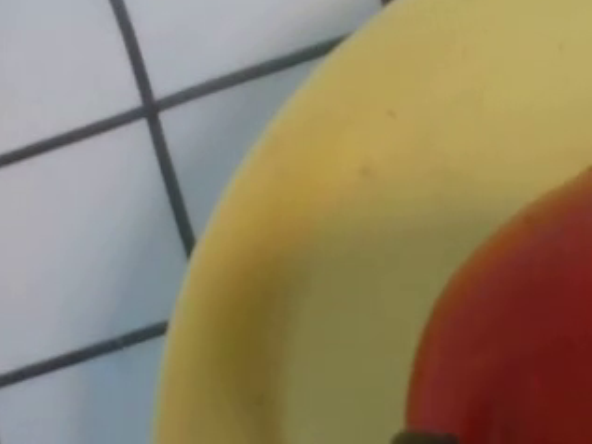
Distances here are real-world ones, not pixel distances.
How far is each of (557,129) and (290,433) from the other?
0.070 metres

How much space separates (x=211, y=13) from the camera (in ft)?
0.699

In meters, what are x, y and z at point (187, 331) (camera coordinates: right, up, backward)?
(-0.018, -0.018, -0.186)

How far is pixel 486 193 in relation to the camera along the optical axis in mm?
193

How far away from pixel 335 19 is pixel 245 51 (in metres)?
0.018

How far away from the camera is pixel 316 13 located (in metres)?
0.208

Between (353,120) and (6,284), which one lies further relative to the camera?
(6,284)

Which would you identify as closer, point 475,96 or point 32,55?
point 475,96

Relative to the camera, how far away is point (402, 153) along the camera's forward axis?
19.5cm

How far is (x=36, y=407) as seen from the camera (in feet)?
0.703

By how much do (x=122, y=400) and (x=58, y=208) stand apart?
0.038 metres

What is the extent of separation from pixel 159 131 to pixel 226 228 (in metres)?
0.036

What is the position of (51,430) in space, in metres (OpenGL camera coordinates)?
(-0.045, -0.039, -0.213)

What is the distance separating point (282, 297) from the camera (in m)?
0.197

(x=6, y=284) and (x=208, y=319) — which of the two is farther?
(x=6, y=284)

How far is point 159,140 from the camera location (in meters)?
0.213

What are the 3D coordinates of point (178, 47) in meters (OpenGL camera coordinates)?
(-0.022, 0.032, -0.214)

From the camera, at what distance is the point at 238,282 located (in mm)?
190

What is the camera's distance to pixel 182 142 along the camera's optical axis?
21.2cm

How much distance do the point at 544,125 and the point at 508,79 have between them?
0.033ft

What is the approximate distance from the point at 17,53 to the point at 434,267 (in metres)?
0.091
